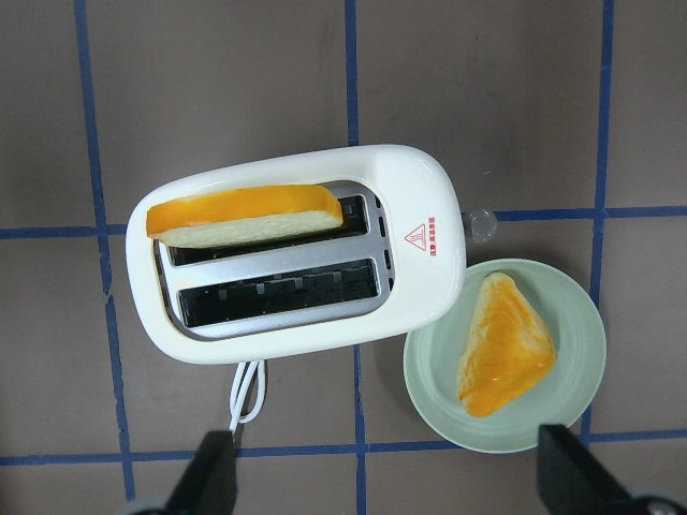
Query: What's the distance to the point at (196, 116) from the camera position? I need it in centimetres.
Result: 46.3
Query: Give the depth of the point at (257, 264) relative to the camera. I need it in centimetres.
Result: 32.4
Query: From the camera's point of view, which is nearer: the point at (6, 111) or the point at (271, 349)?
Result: point at (271, 349)
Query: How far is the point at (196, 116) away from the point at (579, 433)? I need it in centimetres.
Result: 50.3
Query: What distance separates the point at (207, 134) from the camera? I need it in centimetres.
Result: 46.6
